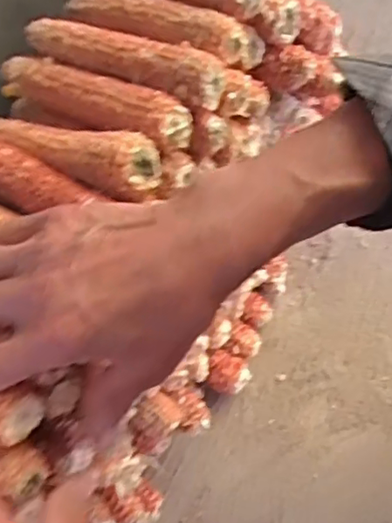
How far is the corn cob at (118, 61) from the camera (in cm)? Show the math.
Edges: (29, 23), (223, 92)
Physical span ≈ 12.1 cm
Apparent span = √((223 - 29)² + (92 - 23)²) = 206 px
Focal length ≈ 620 px
Distance from the camera = focal length × physical span / apparent span = 620 × 12.1 / 206 = 36.4 cm
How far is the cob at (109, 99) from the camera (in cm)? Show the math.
Edges: (1, 71), (192, 132)
Physical span ≈ 11.6 cm
Apparent span = √((192 - 1)² + (132 - 71)²) = 201 px
Distance from the camera = focal length × physical span / apparent span = 620 × 11.6 / 201 = 35.8 cm
